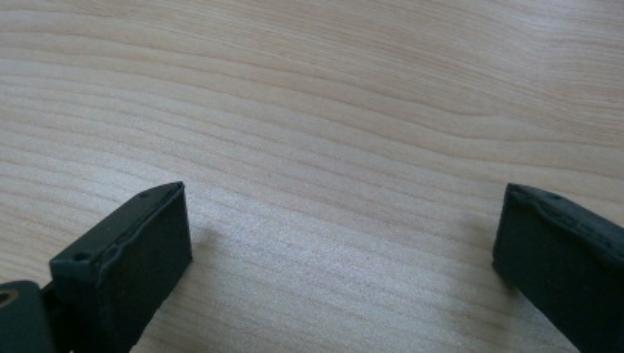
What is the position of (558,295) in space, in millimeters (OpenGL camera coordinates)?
(51, -24, -68)

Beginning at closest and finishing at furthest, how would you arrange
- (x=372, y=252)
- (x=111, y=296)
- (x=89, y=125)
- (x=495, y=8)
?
(x=111, y=296)
(x=372, y=252)
(x=89, y=125)
(x=495, y=8)

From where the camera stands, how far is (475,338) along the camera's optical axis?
0.295 feet

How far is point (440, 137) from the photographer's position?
0.117m

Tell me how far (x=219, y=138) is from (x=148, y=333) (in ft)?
0.208

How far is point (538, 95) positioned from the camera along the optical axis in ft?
0.410

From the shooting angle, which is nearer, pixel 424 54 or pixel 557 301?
pixel 557 301

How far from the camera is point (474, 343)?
0.293 feet

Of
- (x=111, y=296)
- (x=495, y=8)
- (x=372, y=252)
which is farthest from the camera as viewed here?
(x=495, y=8)

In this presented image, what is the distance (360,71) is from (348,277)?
0.258ft

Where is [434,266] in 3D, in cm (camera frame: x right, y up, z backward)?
(3.6, -2.6, -9.8)

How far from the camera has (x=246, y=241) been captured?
0.334ft

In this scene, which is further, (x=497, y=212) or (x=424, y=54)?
(x=424, y=54)

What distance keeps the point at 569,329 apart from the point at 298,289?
0.062m

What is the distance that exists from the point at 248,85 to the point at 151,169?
0.047 m

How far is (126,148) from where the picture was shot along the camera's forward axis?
11.6cm

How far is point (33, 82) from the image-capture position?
0.129 m

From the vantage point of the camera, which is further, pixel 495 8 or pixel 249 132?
pixel 495 8

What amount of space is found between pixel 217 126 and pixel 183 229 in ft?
0.163

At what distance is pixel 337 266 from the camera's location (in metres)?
0.098

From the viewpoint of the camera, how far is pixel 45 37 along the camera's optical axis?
0.459ft

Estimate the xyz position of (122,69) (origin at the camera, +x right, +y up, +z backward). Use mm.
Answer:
(-76, 43, -132)

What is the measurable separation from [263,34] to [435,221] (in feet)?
0.332
